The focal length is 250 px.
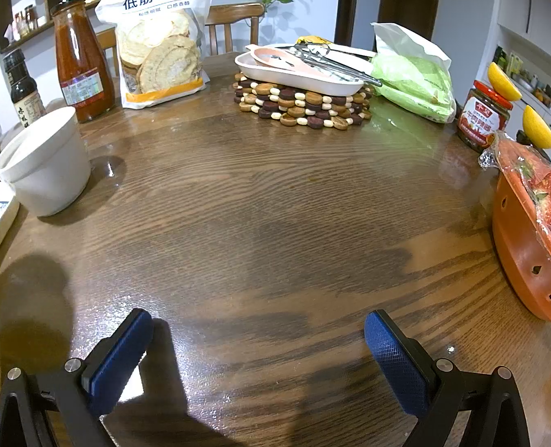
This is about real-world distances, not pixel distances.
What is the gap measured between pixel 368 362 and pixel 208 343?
0.251 feet

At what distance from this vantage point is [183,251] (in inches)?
5.33

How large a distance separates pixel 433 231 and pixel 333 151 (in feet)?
0.350

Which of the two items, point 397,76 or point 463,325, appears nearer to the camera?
point 463,325

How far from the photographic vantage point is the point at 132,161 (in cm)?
19.0

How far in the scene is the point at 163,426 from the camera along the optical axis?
0.245ft

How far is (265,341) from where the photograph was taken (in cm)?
10.7

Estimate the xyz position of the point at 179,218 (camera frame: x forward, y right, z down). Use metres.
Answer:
(0.151, -0.060, -0.004)

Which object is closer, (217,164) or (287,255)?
(287,255)

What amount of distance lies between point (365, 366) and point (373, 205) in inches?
4.27

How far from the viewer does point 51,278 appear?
0.113 metres

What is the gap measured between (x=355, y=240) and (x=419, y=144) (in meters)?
0.178

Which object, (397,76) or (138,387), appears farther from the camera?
(397,76)

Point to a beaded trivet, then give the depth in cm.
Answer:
(303, 103), 22.5 cm

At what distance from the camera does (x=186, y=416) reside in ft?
0.263

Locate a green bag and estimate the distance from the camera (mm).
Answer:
(413, 79), 260 mm

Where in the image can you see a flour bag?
[160, 38]

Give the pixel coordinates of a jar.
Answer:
[482, 115]

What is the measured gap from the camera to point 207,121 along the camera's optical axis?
0.767ft

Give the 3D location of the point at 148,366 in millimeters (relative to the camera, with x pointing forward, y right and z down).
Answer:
(92, -59, 67)

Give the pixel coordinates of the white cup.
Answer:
[46, 164]

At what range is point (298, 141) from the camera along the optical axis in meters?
0.214

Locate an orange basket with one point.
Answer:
[535,254]
